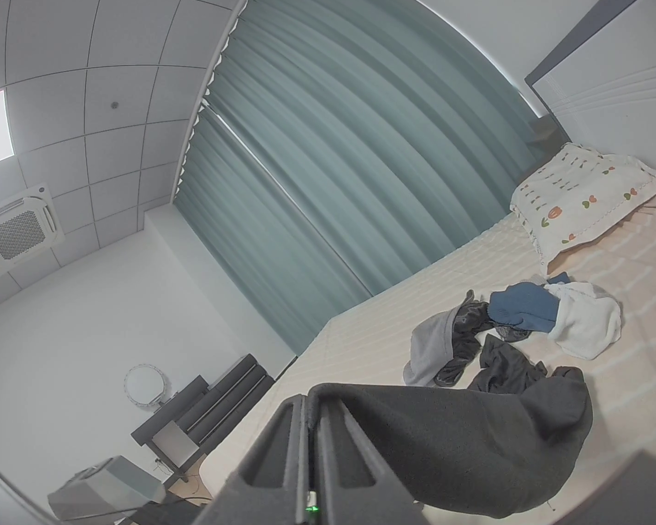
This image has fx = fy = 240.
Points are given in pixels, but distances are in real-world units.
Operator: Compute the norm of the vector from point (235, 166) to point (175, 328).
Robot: approx. 2.11 m
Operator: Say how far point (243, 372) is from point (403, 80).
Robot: approx. 3.16 m
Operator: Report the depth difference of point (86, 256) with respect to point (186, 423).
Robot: approx. 0.31 m
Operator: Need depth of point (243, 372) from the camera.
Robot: approx. 2.60 m
